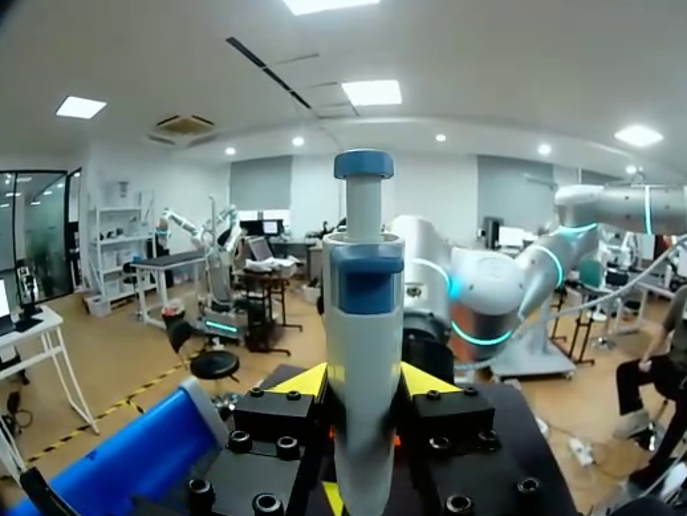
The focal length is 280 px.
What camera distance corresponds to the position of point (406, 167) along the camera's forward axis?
196.91 inches

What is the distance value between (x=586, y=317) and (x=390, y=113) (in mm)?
3926

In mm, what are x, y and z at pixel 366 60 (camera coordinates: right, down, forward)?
(177, -1765, 2060)

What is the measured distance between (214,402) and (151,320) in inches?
74.70

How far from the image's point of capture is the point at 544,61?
1.474 metres

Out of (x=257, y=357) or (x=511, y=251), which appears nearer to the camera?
(x=257, y=357)

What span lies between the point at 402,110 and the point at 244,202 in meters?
3.922

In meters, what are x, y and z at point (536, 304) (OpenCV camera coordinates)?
(0.328, 0.079, 0.395)

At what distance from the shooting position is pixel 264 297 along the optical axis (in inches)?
113.27

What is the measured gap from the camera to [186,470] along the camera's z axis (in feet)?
0.589

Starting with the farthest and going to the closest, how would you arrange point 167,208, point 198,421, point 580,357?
point 167,208
point 580,357
point 198,421

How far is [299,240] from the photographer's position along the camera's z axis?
18.152ft

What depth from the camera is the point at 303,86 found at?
2.614m

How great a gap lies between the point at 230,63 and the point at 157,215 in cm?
336.5

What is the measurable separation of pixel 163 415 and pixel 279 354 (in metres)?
2.323

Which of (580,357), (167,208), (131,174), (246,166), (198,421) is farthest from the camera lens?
(246,166)

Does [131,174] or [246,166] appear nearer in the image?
[131,174]

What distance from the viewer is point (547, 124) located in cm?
273.0

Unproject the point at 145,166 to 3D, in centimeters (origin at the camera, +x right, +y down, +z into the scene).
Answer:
(-346.9, -158.1, 382.1)

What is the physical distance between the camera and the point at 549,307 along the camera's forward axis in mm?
1908

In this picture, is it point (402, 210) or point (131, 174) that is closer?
point (131, 174)

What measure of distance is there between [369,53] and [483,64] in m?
1.021

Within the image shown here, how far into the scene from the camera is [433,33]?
5.050 ft
